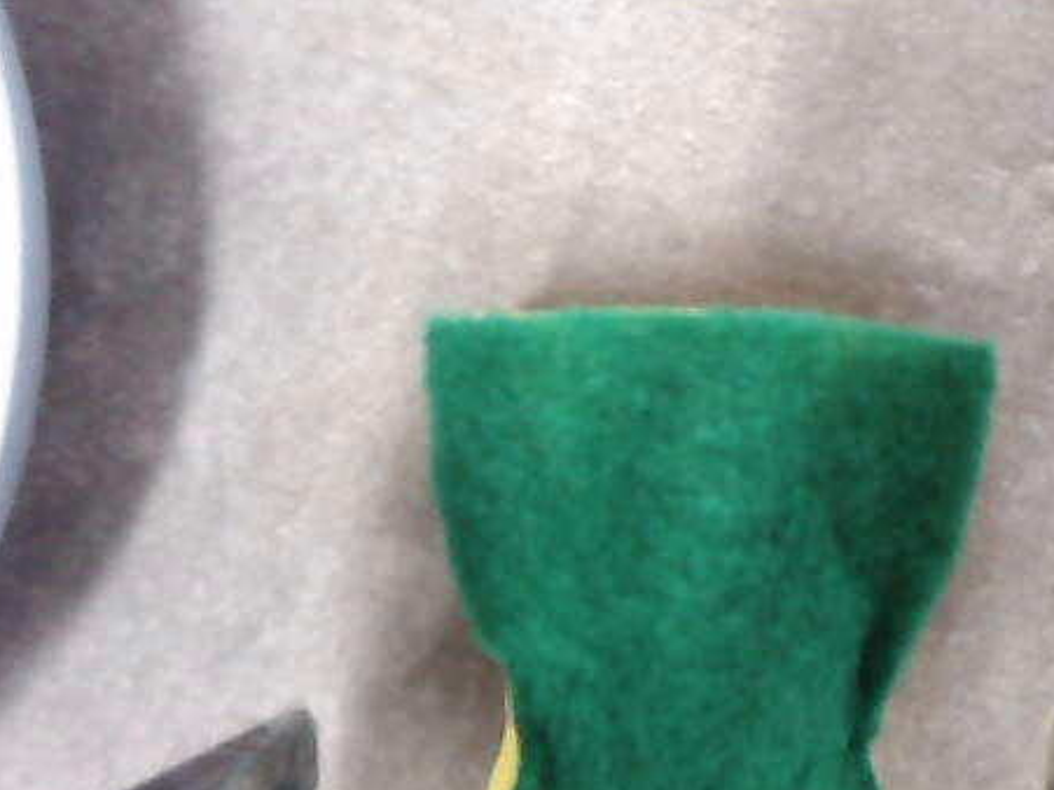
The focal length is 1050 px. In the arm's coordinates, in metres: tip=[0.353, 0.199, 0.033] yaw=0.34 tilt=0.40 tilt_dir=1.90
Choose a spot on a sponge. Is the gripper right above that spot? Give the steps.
Sponge: pixel (702, 681)
Spot straight below the gripper: (685, 738)
Error right in the picture ≈ 0.001 m
Error up in the picture ≈ 0.008 m
Picture right, in the arm's axes = (cos(yaw), sin(yaw)) = (cos(0.34), sin(0.34)) = (0.943, 0.333)
Picture up, in the arm's axes = (-sin(yaw), cos(yaw)) = (-0.333, 0.943)
Move = error right × picture right + error up × picture up = 0.001 × (0.943, 0.333) + 0.008 × (-0.333, 0.943) = (-0.002, 0.008) m
Target = tip + move = (0.353, 0.199) + (-0.002, 0.008) = (0.351, 0.207) m
Length of the move = √((-0.002)² + 0.008²) = 0.008 m
Lined up (within 0.02 m)? 0.008 < 0.02, so yes
